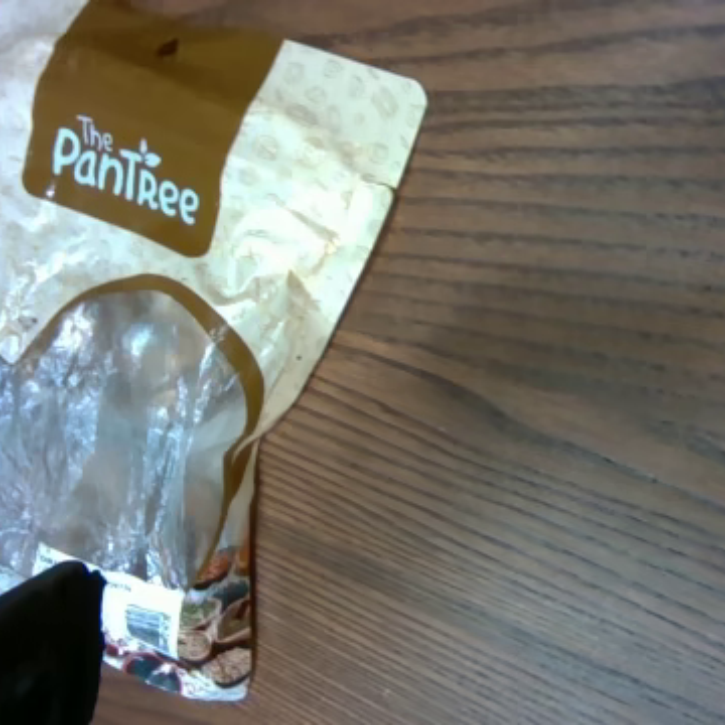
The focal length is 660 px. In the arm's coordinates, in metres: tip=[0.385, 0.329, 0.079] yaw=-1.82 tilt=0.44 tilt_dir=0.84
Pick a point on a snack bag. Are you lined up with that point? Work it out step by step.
Snack bag: pixel (192, 150)
Where the gripper would land: (574, 426)
Error right in the image ≈ -0.102 m
Error up in the image ≈ 0.070 m
Image right, in the arm's axes = (cos(yaw), sin(yaw)) = (cos(-1.82), sin(-1.82)) = (-0.247, -0.969)
Image up, in the arm's axes = (-sin(yaw), cos(yaw)) = (0.969, -0.247)
Move = error right × image right + error up × image up = -0.102 × (-0.247, -0.969) + 0.070 × (0.969, -0.247) = (0.093, 0.082) m
New position = tip + move = (0.385, 0.329) + (0.093, 0.082) = (0.478, 0.411) m
Distance to move = √(0.093² + 0.082²) = 0.124 m
Lined up (within 0.02 m)? 0.124 ≥ 0.02, so no
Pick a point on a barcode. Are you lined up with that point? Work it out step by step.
Barcode: pixel (146, 623)
Where the gripper would land: (574, 426)
Error right in the image ≈ -0.131 m
Error up in the image ≈ -0.079 m
Image right, in the arm's axes = (cos(yaw), sin(yaw)) = (cos(-1.82), sin(-1.82)) = (-0.247, -0.969)
Image up, in the arm's axes = (-sin(yaw), cos(yaw)) = (0.969, -0.247)
Move = error right × image right + error up × image up = -0.131 × (-0.247, -0.969) + (-0.079) × (0.969, -0.247) = (-0.044, 0.146) m
New position = tip + move = (0.385, 0.329) + (-0.044, 0.146) = (0.341, 0.475) m
Distance to move = √((-0.044)² + 0.146²) = 0.152 m
Lined up (within 0.02 m)? 0.152 ≥ 0.02, so no
